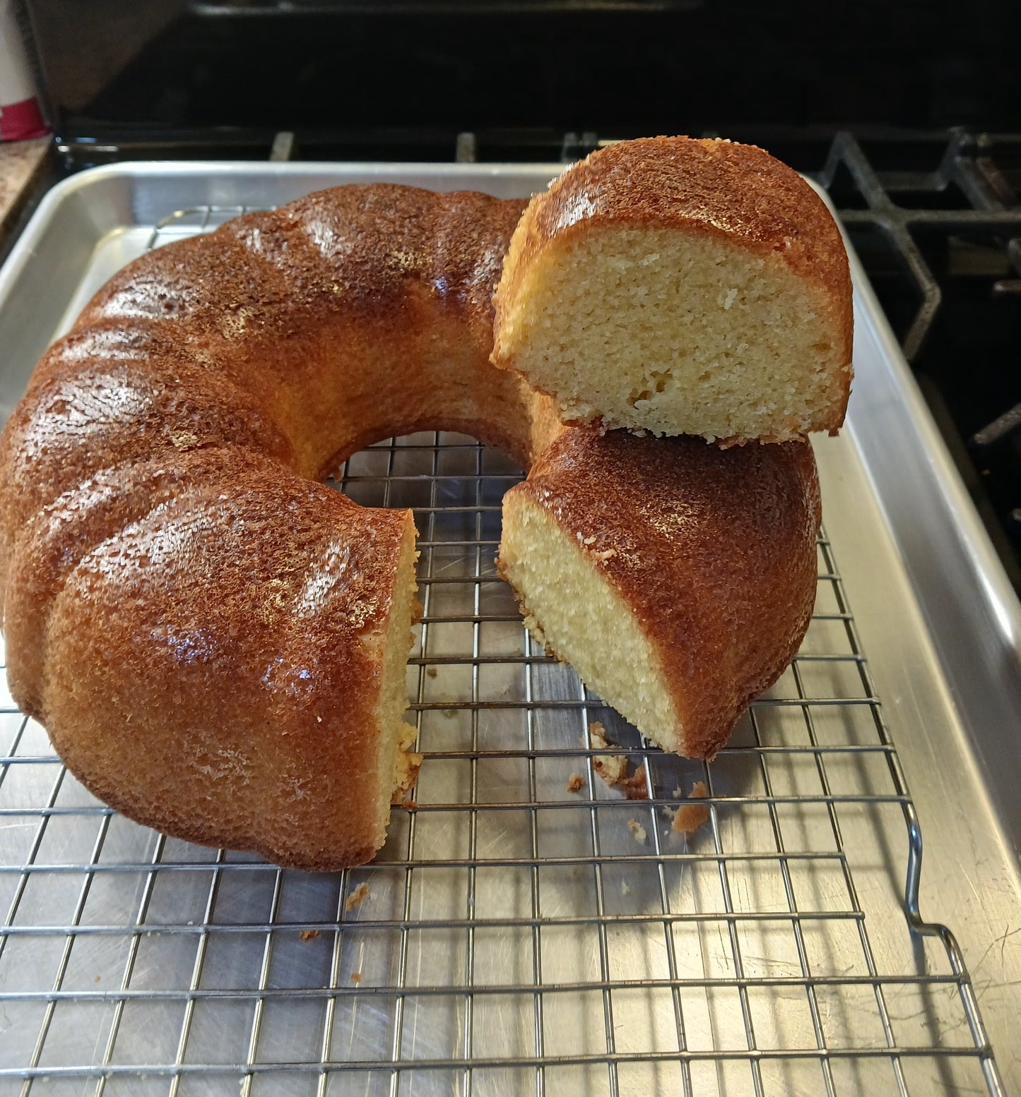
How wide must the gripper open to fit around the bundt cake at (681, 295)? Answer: around 0.092 m
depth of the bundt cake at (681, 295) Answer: around 0.347 m
